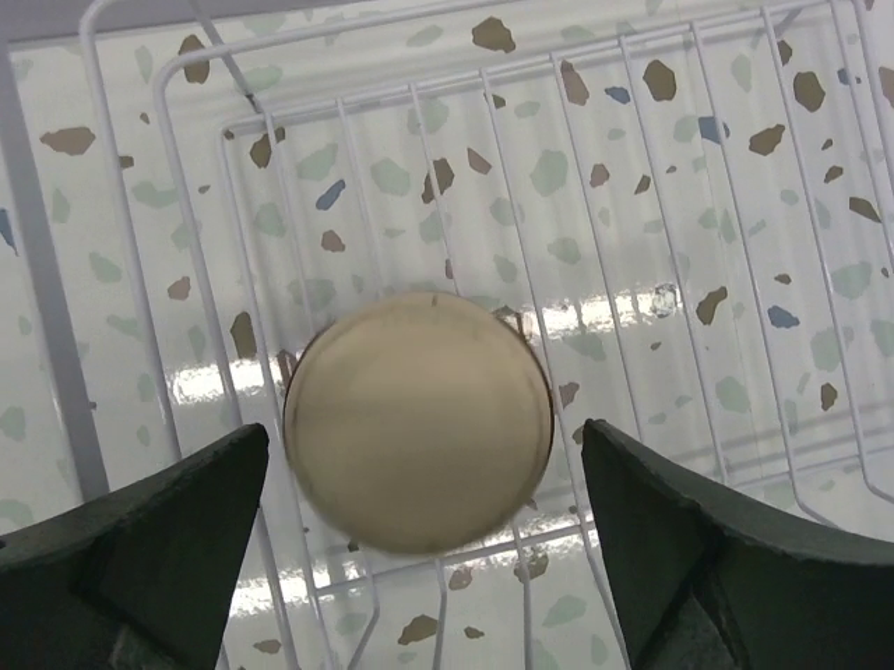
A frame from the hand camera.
fingertips → the upturned tan cup at pixel 421,441: 2.0cm
